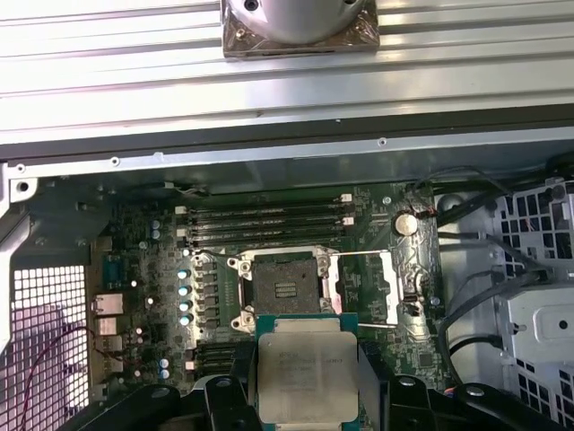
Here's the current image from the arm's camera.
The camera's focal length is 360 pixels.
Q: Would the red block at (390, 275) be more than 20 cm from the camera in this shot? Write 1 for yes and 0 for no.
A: not in this picture
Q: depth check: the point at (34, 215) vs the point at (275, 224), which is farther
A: point at (275, 224)
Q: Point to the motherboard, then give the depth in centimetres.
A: (144, 233), 32.9 cm
